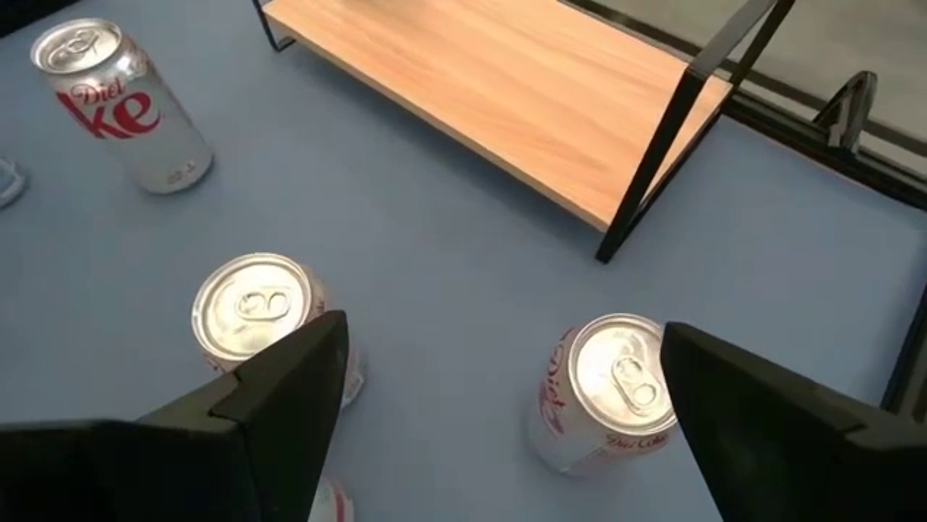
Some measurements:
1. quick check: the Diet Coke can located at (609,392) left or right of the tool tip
right
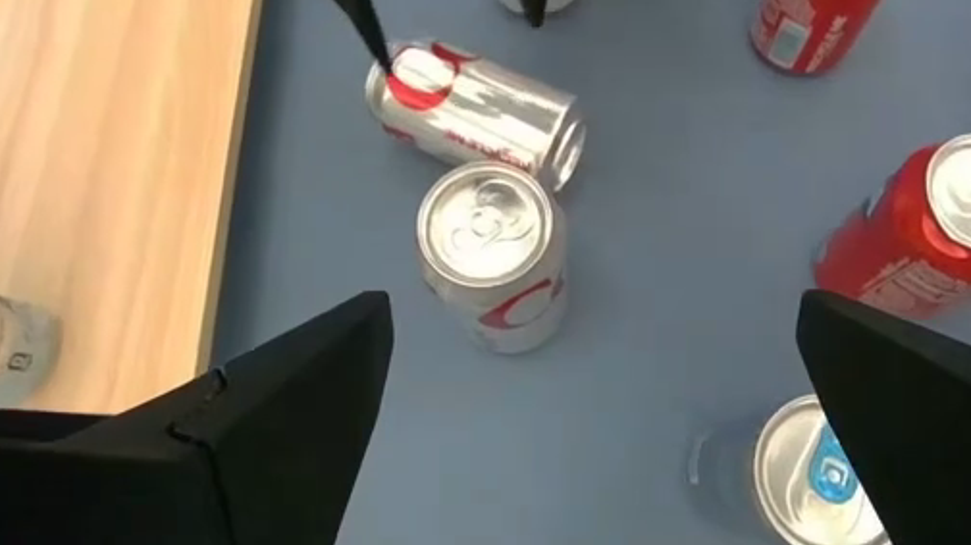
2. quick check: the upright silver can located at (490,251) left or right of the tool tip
left
